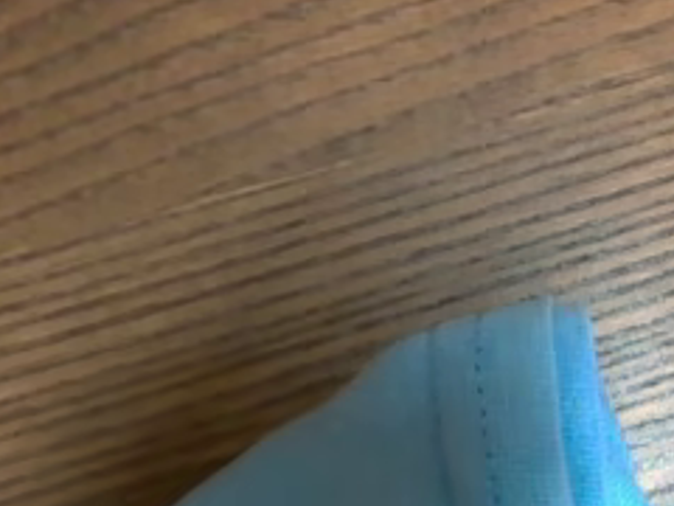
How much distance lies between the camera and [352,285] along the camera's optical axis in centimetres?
14.0

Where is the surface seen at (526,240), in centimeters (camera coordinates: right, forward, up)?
(2.9, 13.8, 0.2)

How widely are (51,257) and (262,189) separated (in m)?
0.03

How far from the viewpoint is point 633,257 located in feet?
0.44

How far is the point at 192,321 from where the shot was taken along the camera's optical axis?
0.14 m

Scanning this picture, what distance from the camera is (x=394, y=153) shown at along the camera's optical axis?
0.473 ft

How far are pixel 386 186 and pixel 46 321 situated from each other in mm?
55

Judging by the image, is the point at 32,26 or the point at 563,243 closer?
the point at 563,243

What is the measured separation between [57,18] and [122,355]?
56 mm

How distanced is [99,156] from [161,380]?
37 millimetres

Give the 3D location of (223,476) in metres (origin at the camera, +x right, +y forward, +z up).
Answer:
(-0.016, 0.135, -0.033)

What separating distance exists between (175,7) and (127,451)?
2.78 inches

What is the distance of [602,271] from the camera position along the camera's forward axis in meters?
0.14

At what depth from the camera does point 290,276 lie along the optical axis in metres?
0.14

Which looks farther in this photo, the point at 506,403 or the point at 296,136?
the point at 296,136

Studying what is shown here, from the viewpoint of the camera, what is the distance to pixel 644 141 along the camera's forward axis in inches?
5.44

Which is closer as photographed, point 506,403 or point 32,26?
point 506,403

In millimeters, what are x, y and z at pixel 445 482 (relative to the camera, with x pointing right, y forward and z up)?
(15, 125, -32)

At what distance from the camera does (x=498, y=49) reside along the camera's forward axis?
146 millimetres

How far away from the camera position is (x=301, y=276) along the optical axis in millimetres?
142

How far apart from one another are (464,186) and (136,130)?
0.05 m
